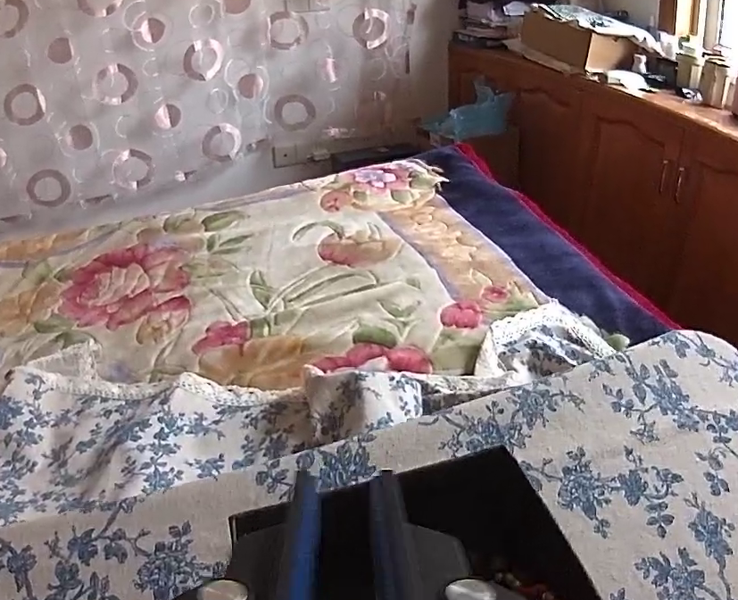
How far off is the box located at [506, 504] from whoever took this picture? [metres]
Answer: 0.23 meters.
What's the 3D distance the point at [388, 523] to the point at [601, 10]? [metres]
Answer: 2.19 meters.
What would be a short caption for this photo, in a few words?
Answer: Gripper over a black box in a bedroom
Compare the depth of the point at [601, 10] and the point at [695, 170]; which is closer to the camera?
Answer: The point at [695, 170].
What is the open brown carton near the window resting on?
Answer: It is resting on top of the wooden cabinet.
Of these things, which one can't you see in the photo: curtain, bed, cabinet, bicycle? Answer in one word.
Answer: Bicycle
